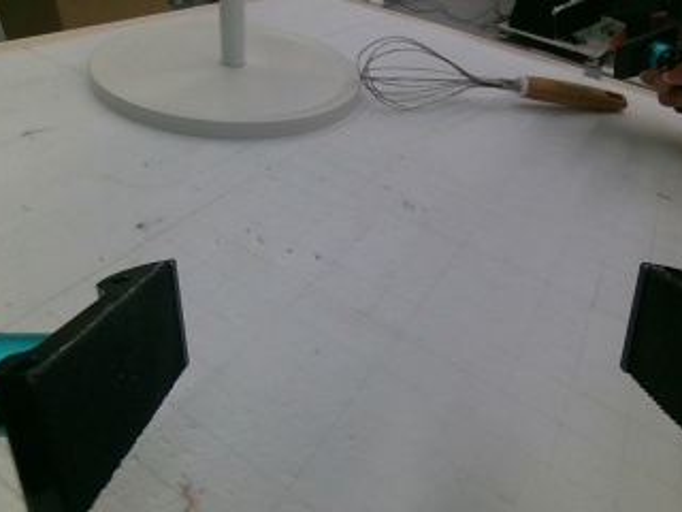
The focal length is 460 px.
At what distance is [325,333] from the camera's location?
0.647 feet

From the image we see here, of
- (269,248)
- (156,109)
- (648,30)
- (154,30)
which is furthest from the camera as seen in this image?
(154,30)

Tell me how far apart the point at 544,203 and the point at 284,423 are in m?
0.23

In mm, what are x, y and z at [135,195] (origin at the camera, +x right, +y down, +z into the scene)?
(-110, -33, 252)

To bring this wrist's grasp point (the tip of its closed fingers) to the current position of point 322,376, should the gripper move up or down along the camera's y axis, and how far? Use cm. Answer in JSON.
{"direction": "down", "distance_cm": 3.9}

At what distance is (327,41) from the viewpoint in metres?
0.50

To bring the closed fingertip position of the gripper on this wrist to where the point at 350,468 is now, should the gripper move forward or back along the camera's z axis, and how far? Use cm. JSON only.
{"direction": "forward", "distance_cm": 4.2}

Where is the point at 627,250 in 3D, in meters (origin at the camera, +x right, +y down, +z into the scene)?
(0.176, -0.003, 0.276)

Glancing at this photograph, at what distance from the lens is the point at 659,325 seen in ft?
0.28

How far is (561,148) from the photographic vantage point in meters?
0.38

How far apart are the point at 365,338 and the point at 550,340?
3.48 inches

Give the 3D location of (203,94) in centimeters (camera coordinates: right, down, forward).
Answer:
(-9.7, -11.4, 33.1)

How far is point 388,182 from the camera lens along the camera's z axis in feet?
0.98

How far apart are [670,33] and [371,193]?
249 mm

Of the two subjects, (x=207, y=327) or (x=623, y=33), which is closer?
(x=207, y=327)

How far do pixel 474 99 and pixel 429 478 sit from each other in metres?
0.38

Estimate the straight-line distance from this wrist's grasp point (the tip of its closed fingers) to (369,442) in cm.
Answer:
7.6

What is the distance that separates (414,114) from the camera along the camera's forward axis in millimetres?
390

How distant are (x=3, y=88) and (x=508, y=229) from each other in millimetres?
350

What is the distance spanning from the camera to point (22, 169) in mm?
256

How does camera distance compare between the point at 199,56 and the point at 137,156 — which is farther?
the point at 199,56

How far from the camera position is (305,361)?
0.608 ft

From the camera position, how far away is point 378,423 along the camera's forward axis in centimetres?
16.8

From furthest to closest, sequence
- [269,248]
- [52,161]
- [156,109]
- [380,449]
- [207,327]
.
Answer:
[156,109]
[52,161]
[269,248]
[207,327]
[380,449]

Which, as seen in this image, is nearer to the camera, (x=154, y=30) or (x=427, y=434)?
(x=427, y=434)

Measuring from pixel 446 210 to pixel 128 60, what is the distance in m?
0.27

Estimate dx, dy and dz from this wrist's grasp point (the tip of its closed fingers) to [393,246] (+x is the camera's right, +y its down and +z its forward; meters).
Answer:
(0.014, -0.013, 0.136)
